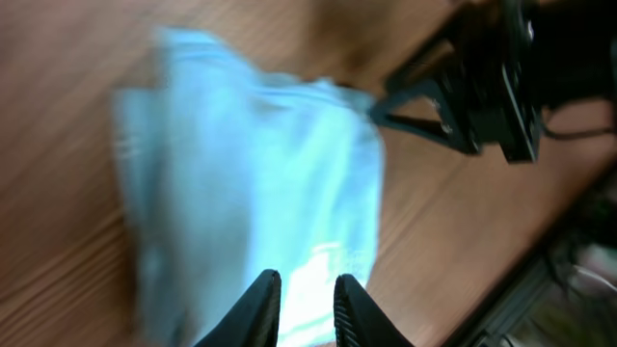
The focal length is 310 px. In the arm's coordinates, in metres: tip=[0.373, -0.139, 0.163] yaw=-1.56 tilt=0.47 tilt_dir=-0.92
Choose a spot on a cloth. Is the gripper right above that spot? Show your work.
Cloth: pixel (249, 153)
Going straight down, the gripper lands at: (230, 183)
Error right in the image: about 0.015 m
Error up in the image: about 0.022 m
Image right, in the arm's axes = (cos(yaw), sin(yaw)) = (cos(-1.56), sin(-1.56)) = (0.011, -1.000)
Image up, in the arm's axes = (-sin(yaw), cos(yaw)) = (1.000, 0.011)
Move = error right * image right + error up * image up = 0.015 * (0.011, -1.000) + 0.022 * (1.000, 0.011) = (0.022, -0.015) m
Goal = tip + move = (0.373, -0.139) + (0.022, -0.015) = (0.395, -0.154) m
Length of the move = sqrt(0.022^2 + (-0.015)^2) = 0.027 m
Lined up (within 0.02 m)? 0.027 >= 0.02, so no
